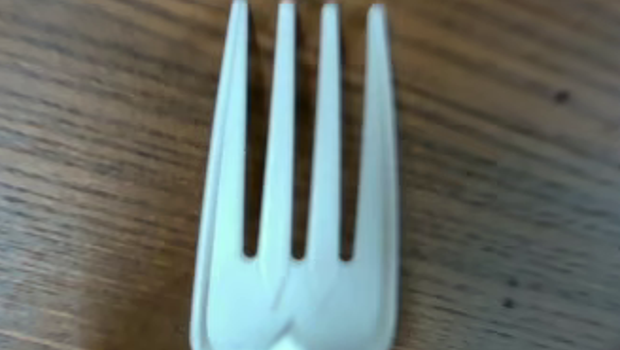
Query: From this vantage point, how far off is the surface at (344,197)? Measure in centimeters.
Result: ~9.6 cm
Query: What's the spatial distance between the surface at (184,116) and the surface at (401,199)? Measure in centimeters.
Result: ~3.6 cm
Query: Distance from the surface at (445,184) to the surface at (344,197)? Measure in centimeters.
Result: ~1.6 cm
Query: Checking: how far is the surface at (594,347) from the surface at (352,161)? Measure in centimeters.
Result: ~5.8 cm
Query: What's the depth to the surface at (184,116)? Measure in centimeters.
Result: ~9.0 cm
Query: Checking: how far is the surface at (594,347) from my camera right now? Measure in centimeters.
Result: ~11.2 cm
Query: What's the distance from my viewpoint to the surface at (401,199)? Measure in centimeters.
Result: ~9.8 cm
